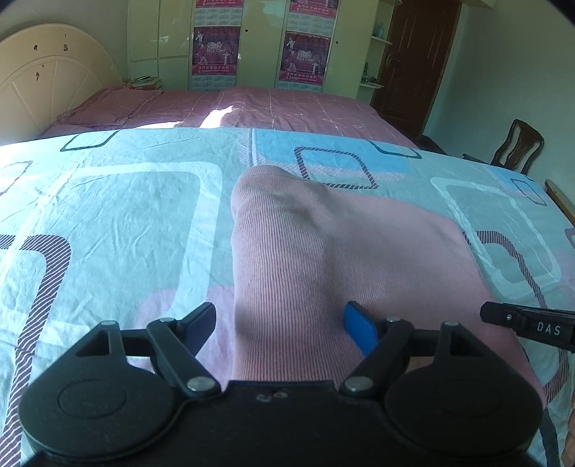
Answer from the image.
From where the picture was taken, the patterned bedsheet located at column 108, row 216 is about 9.7 in away.
The point at column 463, row 341 has a depth from the camera of 3.0 in.
The depth at the point at column 300, row 14 is 63.0 in.
Seen from the camera, the point at column 347, row 117 lies at a depth of 49.9 in.
The distance of the point at column 317, row 390 from the point at column 421, row 95 is about 139.4 in.
The z-distance from the camera to the point at column 421, row 95 is 100.8 in.
The distance from the camera to the point at column 317, row 390 comes out to 2.3 in.
The range from the camera to the point at column 120, row 206 is 10.2 in.
